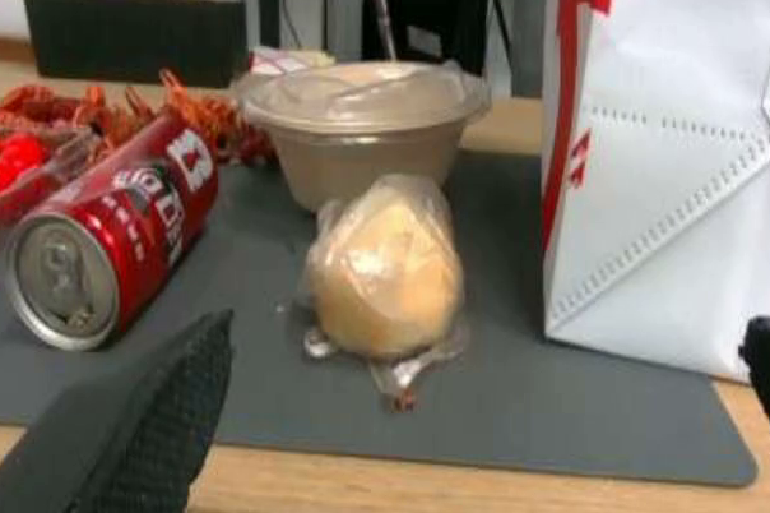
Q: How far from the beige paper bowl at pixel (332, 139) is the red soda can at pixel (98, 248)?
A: I get 14.3 centimeters.
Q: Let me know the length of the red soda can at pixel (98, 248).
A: 13.9 centimeters, roughly.
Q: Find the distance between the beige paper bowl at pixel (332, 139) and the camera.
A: Maybe 37.7 centimeters.
